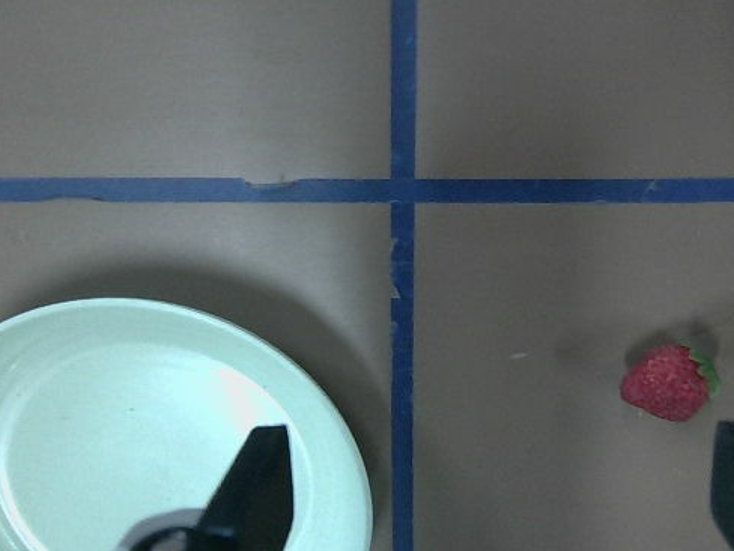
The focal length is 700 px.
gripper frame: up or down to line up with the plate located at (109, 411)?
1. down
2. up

1

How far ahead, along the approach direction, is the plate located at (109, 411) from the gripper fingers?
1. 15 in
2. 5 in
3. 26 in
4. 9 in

2

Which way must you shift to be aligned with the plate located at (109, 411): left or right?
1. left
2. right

1

